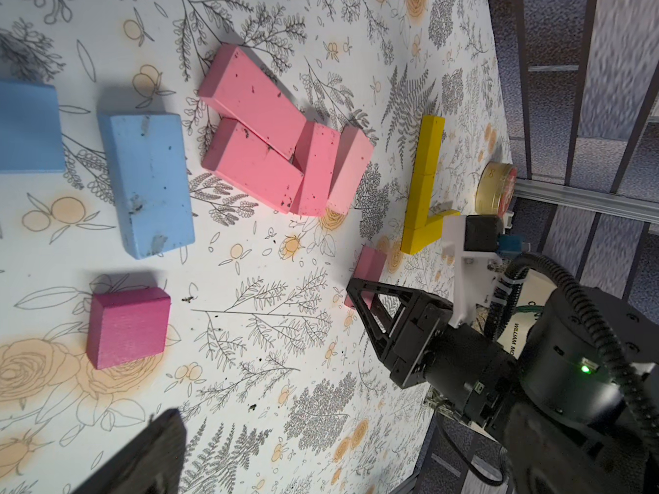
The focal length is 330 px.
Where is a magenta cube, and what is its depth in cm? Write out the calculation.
Position in the image: (128, 327)
Edge pixels: (124, 291), (133, 361)
Span in pixels = sqrt((133 - 124)^2 + (361 - 291)^2) = 71 px
Actual span: about 3.2 cm
Distance from the camera = focal length * actual span / span in pixels = 330 * 3.2 / 71 = 14.9 cm
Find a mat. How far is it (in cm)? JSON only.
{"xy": [254, 360], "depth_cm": 25.2}
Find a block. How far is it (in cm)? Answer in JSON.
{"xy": [370, 262], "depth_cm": 33.3}
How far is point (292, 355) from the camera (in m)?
0.288
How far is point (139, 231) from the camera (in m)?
0.149
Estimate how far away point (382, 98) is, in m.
0.294
